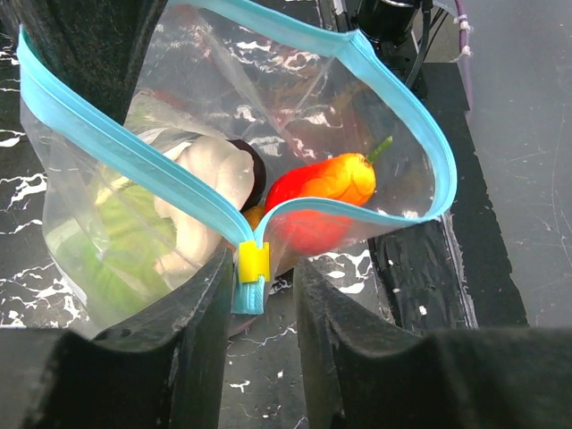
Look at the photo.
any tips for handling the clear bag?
hold it steady and don't tear the thin plastic

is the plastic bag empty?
no, there are several toy-like food items inside it.

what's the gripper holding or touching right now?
its dark fingers are at the yellow slider on the bag's zipper, and seem to be gripping or about to grip it.

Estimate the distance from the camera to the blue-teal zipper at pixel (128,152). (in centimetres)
10.5 cm

